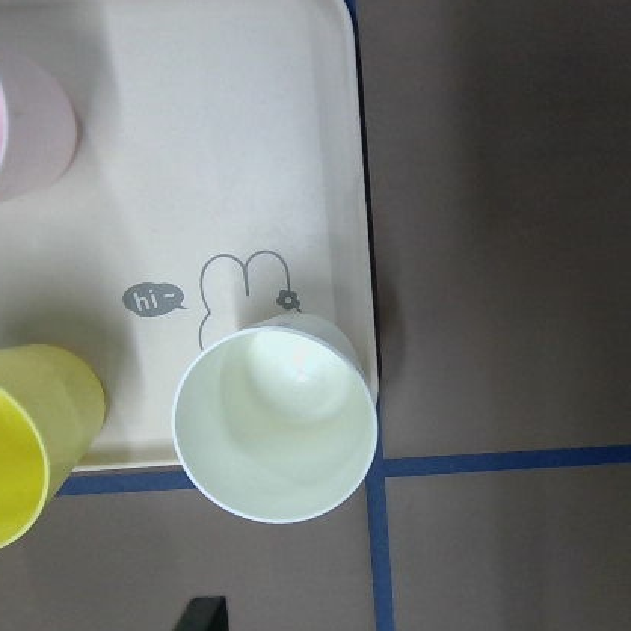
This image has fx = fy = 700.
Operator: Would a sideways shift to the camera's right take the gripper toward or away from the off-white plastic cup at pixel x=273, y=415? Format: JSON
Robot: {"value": "away from"}
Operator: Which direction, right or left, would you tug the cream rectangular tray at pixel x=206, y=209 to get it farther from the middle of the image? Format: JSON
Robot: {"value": "left"}
